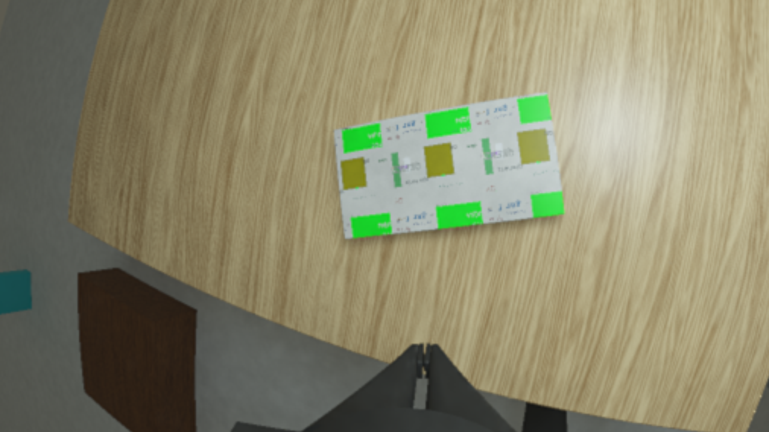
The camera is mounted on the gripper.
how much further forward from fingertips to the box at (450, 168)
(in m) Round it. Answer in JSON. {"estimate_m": 0.22}
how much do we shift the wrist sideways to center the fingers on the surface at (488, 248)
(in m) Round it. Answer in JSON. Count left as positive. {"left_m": -0.04}
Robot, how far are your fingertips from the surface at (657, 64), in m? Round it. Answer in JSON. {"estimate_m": 0.34}
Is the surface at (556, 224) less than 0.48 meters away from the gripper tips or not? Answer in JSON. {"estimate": true}
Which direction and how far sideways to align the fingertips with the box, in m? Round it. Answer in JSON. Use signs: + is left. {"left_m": -0.01}
